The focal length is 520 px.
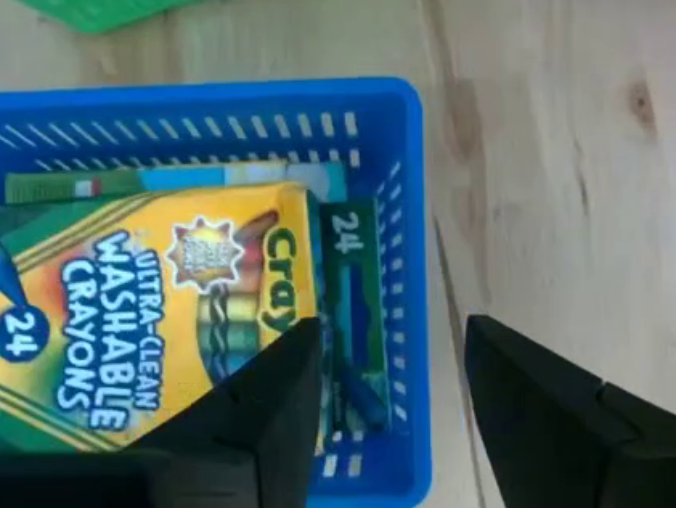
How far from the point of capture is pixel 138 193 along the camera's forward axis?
0.529 feet

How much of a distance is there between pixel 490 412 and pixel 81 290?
120mm

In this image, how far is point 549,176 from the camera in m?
0.199

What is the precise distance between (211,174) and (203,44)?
81 millimetres

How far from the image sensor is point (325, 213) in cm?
16.3

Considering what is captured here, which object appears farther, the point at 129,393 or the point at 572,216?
the point at 572,216

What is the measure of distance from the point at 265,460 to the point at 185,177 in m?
0.125

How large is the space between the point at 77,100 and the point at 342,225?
85mm

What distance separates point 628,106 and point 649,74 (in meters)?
0.016

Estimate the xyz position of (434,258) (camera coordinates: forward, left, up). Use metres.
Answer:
(0.199, -0.037, -0.002)

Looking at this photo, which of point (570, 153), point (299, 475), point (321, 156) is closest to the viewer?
point (299, 475)

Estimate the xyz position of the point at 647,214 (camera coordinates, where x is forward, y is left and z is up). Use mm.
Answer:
(193, -117, 15)

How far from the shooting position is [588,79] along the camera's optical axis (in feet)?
0.661

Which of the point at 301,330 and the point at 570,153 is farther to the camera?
the point at 570,153

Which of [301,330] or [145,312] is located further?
[145,312]

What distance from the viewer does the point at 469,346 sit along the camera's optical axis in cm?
10.6

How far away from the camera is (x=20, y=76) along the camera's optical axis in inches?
8.81

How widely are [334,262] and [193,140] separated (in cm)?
6.0

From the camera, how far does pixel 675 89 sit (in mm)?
198

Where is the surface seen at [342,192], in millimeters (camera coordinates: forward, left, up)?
(167, -2, 20)

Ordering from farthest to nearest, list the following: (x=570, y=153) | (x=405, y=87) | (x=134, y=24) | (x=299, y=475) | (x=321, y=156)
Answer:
(x=134, y=24) → (x=570, y=153) → (x=321, y=156) → (x=405, y=87) → (x=299, y=475)

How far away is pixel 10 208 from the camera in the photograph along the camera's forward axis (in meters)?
0.161

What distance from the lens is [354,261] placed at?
16.0 cm
